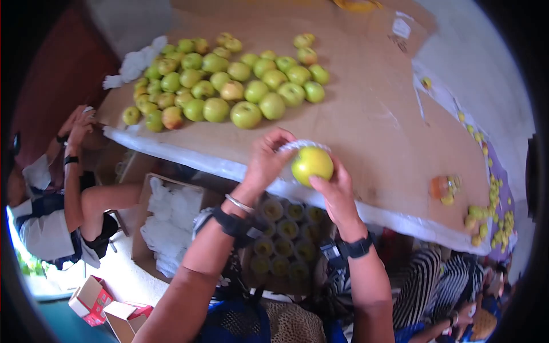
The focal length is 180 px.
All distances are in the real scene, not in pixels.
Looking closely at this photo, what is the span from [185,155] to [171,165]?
0.476 metres

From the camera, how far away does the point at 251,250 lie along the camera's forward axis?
2.088 feet

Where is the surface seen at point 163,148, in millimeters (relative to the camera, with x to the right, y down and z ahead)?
(-303, -80, 416)

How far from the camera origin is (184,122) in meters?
0.411

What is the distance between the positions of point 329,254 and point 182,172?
2.257 feet

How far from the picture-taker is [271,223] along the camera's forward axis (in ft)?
2.113

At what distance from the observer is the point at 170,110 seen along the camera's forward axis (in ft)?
1.241

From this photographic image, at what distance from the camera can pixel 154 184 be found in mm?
563

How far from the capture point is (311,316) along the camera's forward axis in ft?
0.846

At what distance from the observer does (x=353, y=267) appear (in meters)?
0.274

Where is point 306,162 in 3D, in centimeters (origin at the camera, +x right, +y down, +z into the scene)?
(5.1, -2.4, 26.4)

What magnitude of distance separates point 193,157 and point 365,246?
42.8 cm

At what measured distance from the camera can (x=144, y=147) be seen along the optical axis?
41.5 cm

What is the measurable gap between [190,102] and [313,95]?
1.068ft

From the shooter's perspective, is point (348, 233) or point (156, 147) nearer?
point (348, 233)

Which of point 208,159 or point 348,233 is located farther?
point 208,159

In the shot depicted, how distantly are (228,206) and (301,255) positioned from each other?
18.91 inches

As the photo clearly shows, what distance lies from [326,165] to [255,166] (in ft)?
0.366

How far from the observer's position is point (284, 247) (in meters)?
0.650

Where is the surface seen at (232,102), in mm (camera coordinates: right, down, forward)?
(-101, -189, 408)

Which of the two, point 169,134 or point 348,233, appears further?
point 169,134
